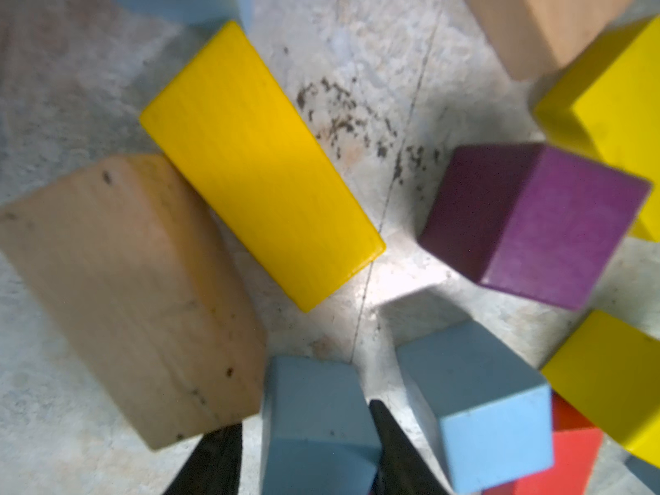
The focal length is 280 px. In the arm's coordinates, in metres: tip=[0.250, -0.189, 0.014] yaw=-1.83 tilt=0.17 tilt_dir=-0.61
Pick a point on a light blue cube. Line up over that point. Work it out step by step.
Light blue cube: at (315, 398)
Spot straight below the gripper: (303, 409)
Gap right in the picture ~ 0.003 m
Gap up in the picture ~ 0.013 m
Picture right, in the arm's axes = (cos(yaw), sin(yaw)) = (cos(-1.83), sin(-1.83)) = (-0.256, -0.967)
Picture up, in the arm's axes = (-sin(yaw), cos(yaw)) = (0.967, -0.256)
Move = gap right * picture right + gap up * picture up = 0.003 * (-0.256, -0.967) + 0.013 * (0.967, -0.256) = (0.012, -0.006) m
Goal = tip + move = (0.250, -0.189) + (0.012, -0.006) = (0.262, -0.195) m
Distance to move = sqrt(0.012**2 + (-0.006)**2) = 0.013 m
Lined up to begin with (within 0.02 m)? 0.013 < 0.02, so yes
